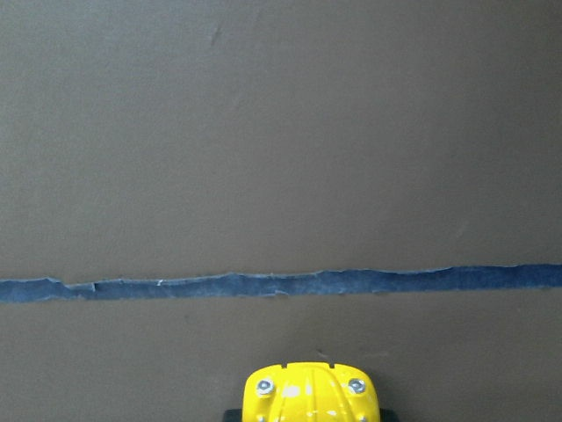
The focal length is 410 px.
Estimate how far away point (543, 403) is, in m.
0.164
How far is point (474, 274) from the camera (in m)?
0.169
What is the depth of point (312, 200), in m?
0.171
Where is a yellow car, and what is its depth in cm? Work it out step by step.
Pixel: (299, 391)
Endpoints: (244, 392), (375, 392)
Apparent span = 375 - 244 = 131 px
Physical span ≈ 4.4 cm
Depth = focal length * physical span / apparent span = 410 * 4.4 / 131 = 13.8 cm
